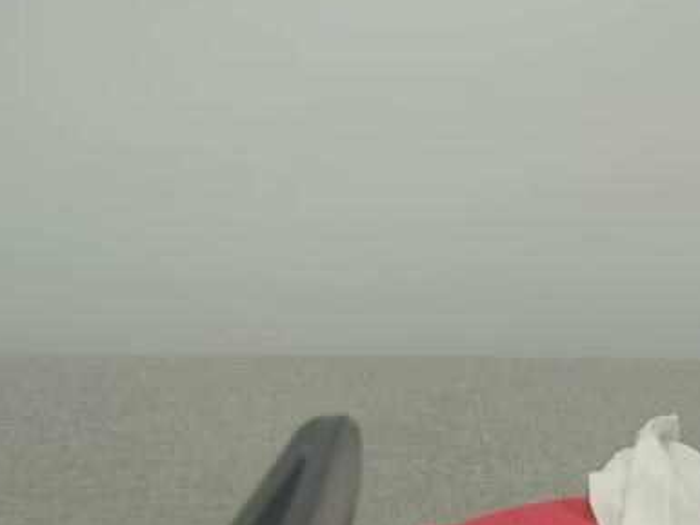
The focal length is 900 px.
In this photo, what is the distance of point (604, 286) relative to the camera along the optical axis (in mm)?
646

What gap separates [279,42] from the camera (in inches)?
23.15

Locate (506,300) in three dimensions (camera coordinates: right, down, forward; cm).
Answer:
(11.2, 2.7, 64.9)

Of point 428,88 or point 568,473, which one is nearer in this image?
point 568,473

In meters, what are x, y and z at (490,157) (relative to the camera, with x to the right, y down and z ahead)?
(0.094, -0.071, 0.612)

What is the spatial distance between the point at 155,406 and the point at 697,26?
16.36 inches

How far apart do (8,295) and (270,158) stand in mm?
193

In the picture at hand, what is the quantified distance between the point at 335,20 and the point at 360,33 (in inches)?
0.65

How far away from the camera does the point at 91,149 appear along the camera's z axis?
0.612 m

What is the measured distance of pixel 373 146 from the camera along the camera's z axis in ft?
2.002

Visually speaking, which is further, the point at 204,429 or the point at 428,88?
the point at 428,88

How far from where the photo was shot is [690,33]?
1.908 feet

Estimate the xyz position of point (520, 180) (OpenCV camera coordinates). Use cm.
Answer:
(11.6, -5.7, 61.7)

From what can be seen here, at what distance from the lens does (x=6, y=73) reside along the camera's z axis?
59.7 cm

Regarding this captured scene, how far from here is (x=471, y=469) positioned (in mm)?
361

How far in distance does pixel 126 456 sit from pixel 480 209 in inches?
12.76

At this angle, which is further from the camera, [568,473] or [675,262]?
[675,262]

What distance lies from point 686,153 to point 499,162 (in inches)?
5.30

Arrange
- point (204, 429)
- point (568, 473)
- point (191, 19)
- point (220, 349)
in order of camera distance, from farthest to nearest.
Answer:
point (220, 349), point (191, 19), point (204, 429), point (568, 473)

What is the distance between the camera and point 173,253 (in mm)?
635

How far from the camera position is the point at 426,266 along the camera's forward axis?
2.099 ft

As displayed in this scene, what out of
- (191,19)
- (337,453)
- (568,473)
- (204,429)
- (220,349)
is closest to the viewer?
(337,453)

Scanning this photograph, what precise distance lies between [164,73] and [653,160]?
320 millimetres
